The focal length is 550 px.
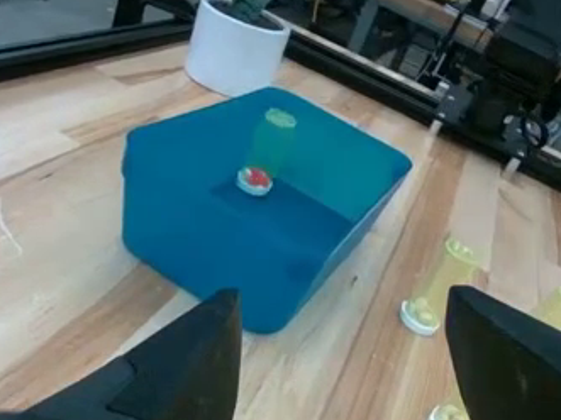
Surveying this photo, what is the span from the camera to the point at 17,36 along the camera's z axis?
2.68 m

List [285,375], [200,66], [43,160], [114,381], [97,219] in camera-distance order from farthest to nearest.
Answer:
[200,66]
[43,160]
[97,219]
[285,375]
[114,381]

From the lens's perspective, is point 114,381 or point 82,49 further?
point 82,49

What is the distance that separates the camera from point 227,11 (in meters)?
0.56

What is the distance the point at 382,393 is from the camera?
0.960 ft

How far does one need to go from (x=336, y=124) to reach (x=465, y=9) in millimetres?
1807

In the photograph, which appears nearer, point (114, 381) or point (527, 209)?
point (114, 381)

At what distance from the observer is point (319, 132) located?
42.5 centimetres

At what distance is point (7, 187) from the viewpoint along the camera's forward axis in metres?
0.33

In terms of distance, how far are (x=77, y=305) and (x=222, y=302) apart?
19.7 centimetres

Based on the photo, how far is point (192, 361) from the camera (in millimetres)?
75

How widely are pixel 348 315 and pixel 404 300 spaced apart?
0.06m

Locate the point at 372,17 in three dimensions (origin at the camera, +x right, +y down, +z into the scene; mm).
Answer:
(359, -751, 2139)

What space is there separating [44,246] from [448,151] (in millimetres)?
497

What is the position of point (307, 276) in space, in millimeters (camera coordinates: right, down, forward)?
(13, 32, 265)

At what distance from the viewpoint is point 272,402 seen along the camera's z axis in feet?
0.86

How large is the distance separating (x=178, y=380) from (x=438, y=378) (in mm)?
279

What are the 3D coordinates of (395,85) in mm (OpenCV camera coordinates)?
(162, -174, 764)

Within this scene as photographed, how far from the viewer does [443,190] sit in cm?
55.4

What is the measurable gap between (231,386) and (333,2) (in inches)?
146.15

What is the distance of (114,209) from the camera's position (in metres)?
0.35

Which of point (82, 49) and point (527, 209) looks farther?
point (527, 209)

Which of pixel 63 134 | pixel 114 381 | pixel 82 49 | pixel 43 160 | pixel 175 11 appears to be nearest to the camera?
pixel 114 381
